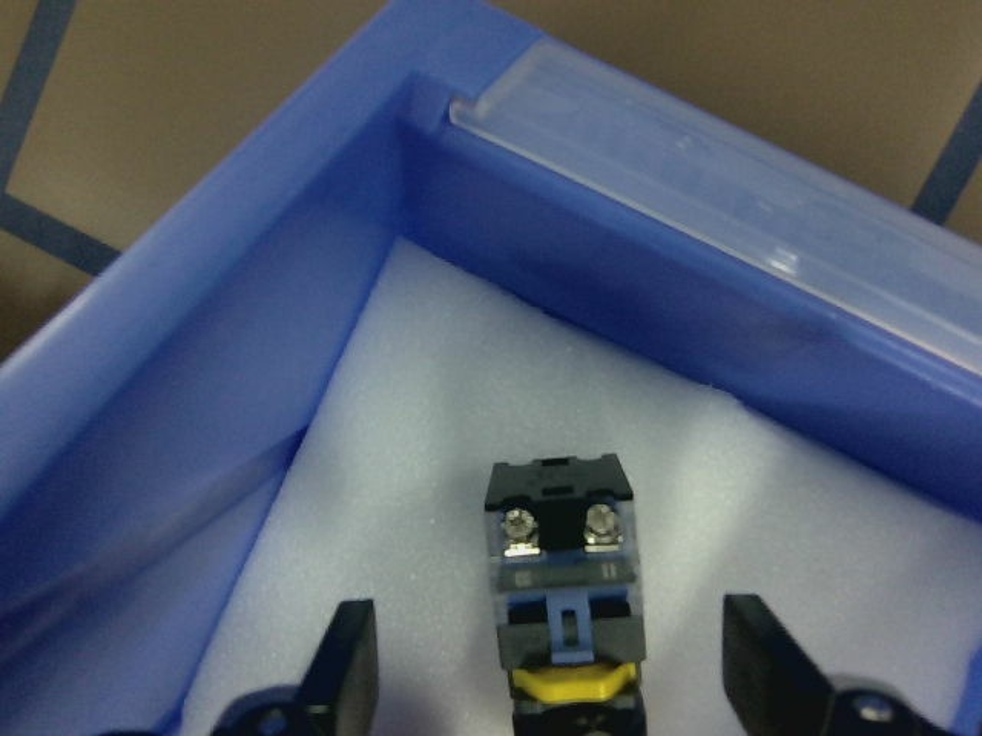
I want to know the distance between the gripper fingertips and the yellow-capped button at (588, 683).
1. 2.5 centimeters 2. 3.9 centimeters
1
